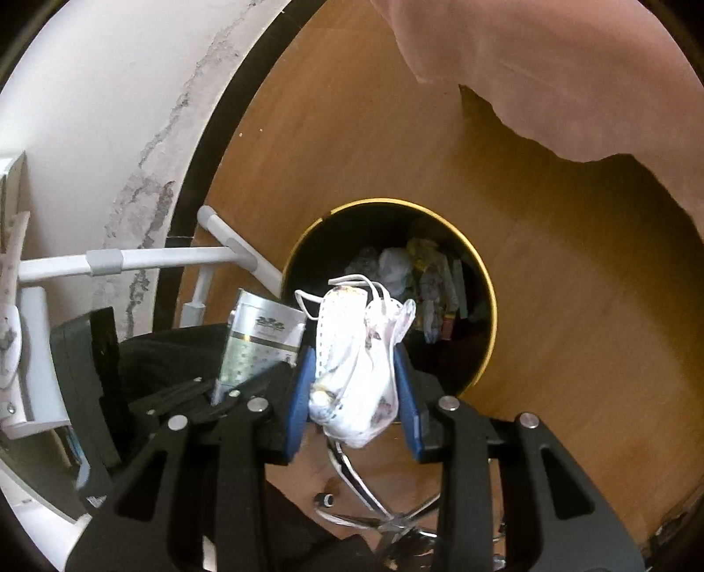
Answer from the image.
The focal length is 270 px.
Input: Taking depth into account, what's the distance between the spot at (x=329, y=471) and the spot at (x=177, y=420)? No need to be exact. Don't use digits.
Output: Eighty-eight centimetres
Input: Taking 19 centimetres as the threshold, is the spot at (x=409, y=384) beyond it from the camera?
Output: No
Input: What's the as-the-crow-flies distance from the spot at (x=292, y=76) to the spot at (x=409, y=384)? No need to be exact. Don't use digits.
Output: Eighty-six centimetres
Input: Which would the camera see as farther away: the spot at (x=177, y=420) or the spot at (x=329, y=471)?
Output: The spot at (x=329, y=471)
Input: hey which is further back, the spot at (x=314, y=488) or the spot at (x=490, y=135)
Output: The spot at (x=314, y=488)
Input: Tell me if the spot at (x=292, y=76) is farther away than the spot at (x=327, y=481).
Output: No
